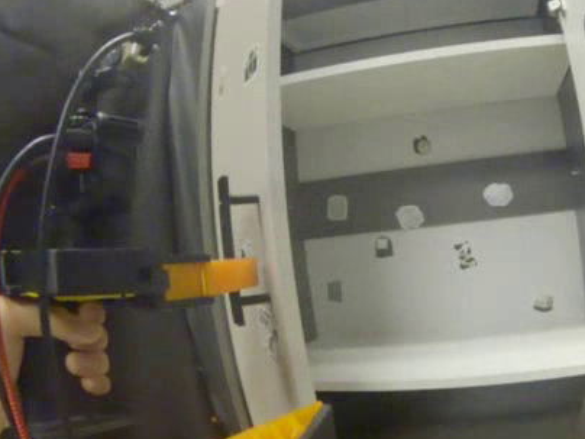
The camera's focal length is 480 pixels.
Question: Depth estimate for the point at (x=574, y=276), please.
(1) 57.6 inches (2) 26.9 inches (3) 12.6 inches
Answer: 2

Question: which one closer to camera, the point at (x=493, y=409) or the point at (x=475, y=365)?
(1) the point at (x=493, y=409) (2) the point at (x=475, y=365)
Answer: 2

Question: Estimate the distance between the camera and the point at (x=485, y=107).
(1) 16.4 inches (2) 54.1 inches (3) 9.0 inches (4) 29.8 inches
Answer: 4

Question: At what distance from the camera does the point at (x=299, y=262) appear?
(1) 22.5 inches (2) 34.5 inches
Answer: 2

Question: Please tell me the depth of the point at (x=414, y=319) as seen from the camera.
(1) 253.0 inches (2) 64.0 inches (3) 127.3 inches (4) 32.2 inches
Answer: 4

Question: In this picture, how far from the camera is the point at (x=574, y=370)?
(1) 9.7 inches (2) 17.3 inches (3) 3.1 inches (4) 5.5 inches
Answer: 2

